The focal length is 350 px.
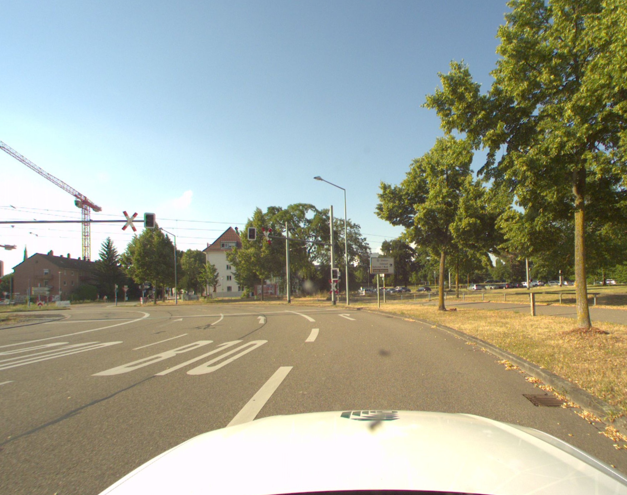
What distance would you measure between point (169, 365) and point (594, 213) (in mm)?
10685

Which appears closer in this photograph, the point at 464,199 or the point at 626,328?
the point at 626,328

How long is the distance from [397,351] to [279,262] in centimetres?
3558

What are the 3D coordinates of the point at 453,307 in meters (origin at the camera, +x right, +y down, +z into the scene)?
(8.55, 3.57, 19.79)

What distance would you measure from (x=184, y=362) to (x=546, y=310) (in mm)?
15446

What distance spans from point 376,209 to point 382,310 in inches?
243

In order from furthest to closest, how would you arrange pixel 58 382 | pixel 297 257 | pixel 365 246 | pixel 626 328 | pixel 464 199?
pixel 365 246 → pixel 297 257 → pixel 464 199 → pixel 626 328 → pixel 58 382

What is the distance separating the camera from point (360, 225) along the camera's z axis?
2367 inches

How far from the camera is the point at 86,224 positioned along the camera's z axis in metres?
24.0

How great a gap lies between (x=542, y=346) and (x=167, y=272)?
52526 millimetres

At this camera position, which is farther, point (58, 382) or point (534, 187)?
point (534, 187)

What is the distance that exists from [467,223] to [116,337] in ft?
46.9

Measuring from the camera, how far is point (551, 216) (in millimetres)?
9048

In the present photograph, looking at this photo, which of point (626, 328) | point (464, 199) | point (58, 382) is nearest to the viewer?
point (58, 382)

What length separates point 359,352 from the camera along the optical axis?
777 centimetres

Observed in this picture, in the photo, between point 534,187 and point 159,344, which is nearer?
point 534,187

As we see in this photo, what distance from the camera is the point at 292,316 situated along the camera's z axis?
1965 centimetres

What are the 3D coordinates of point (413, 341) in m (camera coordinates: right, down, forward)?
(2.72, 2.48, 8.85)

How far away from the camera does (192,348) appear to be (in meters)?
9.58

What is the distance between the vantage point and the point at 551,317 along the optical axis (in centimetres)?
1181

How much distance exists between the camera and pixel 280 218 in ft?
158

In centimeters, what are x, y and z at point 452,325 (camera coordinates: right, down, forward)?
(476, 260, 1105)

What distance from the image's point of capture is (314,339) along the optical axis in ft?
33.4
